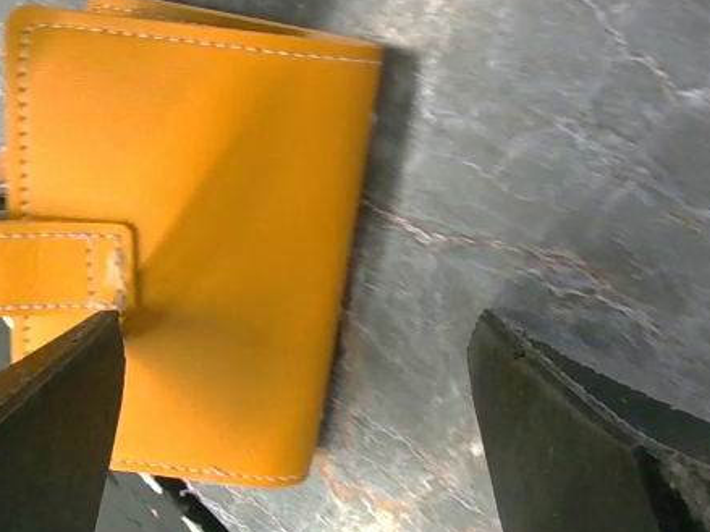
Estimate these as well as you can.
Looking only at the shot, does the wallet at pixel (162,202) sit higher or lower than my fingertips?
Higher
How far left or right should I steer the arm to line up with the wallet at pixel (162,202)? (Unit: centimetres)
left: 2.8
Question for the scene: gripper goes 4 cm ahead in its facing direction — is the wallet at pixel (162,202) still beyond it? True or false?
False
